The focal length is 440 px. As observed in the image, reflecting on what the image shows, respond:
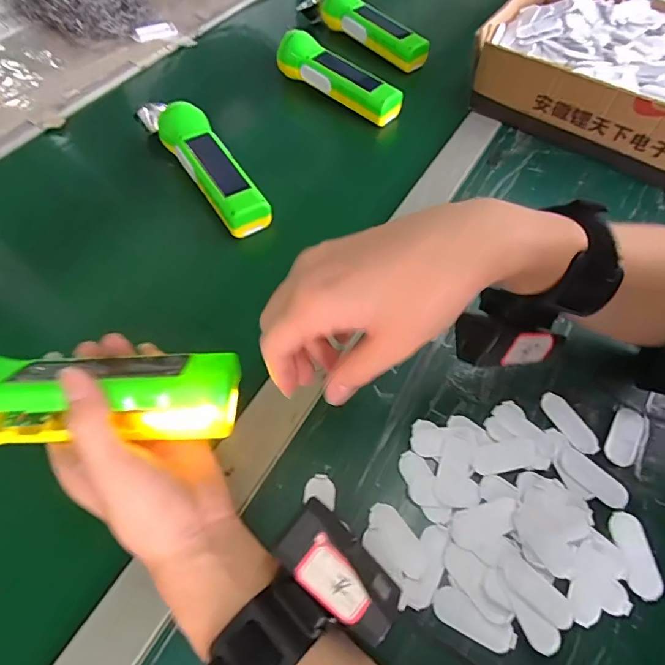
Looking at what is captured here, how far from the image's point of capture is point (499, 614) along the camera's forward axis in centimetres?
26.2

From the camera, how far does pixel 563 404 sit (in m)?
0.34

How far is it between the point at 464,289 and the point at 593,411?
21.6 centimetres

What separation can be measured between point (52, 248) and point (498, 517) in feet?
2.00

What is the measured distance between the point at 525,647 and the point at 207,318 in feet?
1.91

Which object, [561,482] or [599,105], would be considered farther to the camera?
[599,105]

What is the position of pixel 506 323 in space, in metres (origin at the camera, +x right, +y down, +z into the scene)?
(0.101, -0.006, 0.254)

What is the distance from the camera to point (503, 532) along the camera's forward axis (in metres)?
0.28

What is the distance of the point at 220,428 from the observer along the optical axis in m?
0.26

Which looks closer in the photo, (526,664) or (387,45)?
(526,664)

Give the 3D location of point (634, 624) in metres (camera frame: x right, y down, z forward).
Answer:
(0.184, 0.178, 0.267)

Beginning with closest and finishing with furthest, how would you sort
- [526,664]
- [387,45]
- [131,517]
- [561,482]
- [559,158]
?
[131,517]
[526,664]
[561,482]
[559,158]
[387,45]

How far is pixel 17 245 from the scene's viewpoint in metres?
0.56

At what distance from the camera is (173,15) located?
2.060 feet

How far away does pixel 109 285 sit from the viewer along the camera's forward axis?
640 millimetres

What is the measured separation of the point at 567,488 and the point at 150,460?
0.891ft

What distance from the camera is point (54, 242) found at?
0.58 metres

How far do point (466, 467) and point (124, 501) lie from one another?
21.7cm

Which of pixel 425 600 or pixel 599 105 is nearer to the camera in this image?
pixel 425 600

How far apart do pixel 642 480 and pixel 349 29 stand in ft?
2.06

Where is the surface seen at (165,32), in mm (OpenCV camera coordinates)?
(-231, -414, 603)

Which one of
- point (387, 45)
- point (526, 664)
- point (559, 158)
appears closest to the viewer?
point (526, 664)

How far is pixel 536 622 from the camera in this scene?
258mm
